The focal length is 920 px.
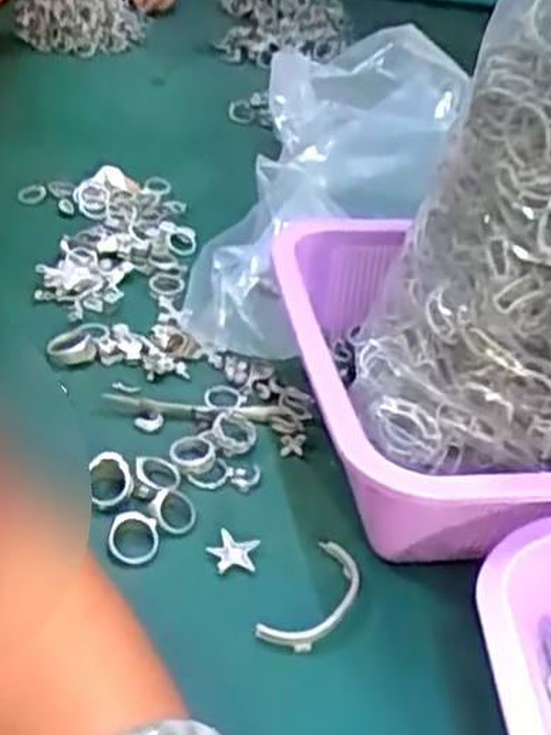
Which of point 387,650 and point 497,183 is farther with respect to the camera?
point 387,650

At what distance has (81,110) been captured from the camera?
77.6 cm

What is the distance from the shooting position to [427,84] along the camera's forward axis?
26.81 inches

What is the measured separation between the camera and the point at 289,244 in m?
0.509

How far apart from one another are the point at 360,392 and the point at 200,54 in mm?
599

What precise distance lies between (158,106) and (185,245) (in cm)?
23.8

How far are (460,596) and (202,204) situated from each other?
35.7cm

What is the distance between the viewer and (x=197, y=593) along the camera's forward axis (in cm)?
40.3

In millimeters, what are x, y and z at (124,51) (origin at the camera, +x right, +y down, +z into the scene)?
(-145, -301, 885)

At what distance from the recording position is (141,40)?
91.0 centimetres

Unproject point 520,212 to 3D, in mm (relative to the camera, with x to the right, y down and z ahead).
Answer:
(89, -56, 342)

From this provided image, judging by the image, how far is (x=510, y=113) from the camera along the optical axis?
34.9cm

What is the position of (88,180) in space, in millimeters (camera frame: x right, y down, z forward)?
(-139, -139, 682)

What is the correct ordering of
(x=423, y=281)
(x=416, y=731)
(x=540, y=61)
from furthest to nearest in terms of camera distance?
(x=423, y=281) → (x=416, y=731) → (x=540, y=61)

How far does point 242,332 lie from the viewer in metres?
0.550

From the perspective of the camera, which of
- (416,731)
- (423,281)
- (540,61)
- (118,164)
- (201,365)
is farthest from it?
(118,164)

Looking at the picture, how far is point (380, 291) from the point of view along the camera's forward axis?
52.9cm

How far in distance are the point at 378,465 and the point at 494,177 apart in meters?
0.118

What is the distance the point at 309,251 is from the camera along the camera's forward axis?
1.674 ft

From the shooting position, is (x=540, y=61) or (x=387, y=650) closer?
(x=540, y=61)

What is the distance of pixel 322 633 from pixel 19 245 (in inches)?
13.01

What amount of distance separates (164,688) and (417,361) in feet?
0.642

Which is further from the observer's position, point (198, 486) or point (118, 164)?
point (118, 164)
